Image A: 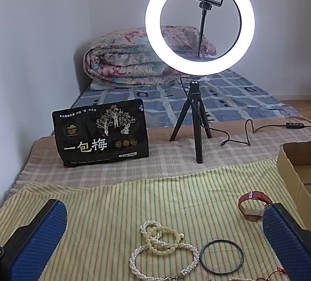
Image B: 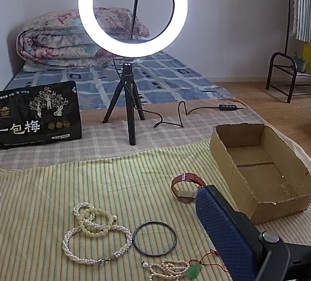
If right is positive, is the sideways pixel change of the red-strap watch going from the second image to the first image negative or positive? positive
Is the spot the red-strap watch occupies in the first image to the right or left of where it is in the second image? right
